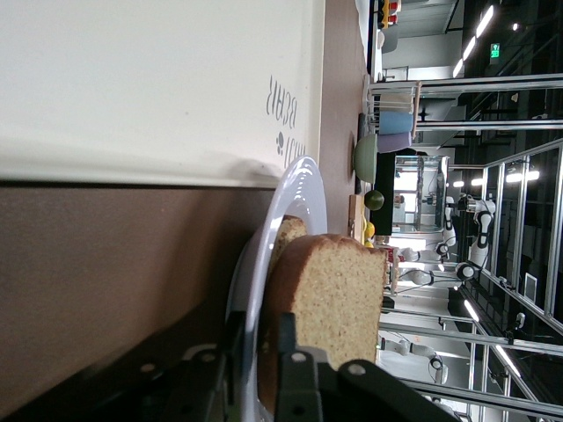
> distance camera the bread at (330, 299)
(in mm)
~201 mm
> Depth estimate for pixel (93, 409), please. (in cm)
~9.0 cm
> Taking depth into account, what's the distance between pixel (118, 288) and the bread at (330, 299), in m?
~0.121 m
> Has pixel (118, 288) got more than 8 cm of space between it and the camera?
yes
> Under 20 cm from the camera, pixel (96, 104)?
yes
